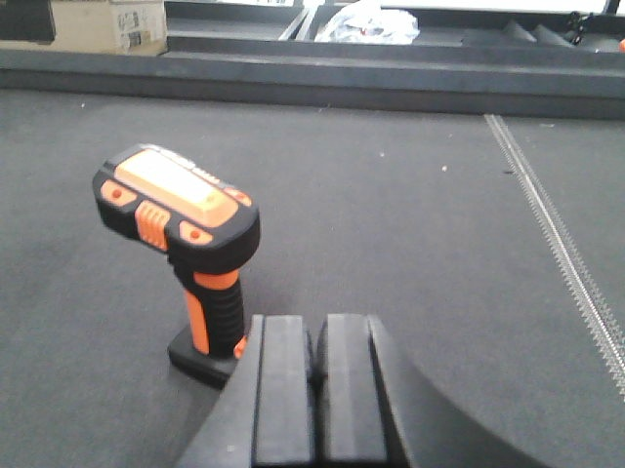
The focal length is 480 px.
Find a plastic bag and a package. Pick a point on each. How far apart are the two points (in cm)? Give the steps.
Plastic bag: at (363, 23), depth ≈ 149.4 cm
Package: at (96, 26), depth ≈ 86.5 cm
Gap in the image plane ≈ 60.0 cm
Depth gap = 149.4 - 86.5 = 62.9 cm
Distance = √(gap in the image plane² + depth gap²) = √(60.0² + 62.9²) = 86.9 cm
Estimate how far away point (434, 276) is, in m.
0.509
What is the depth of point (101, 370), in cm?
40.6
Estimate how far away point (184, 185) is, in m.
0.319
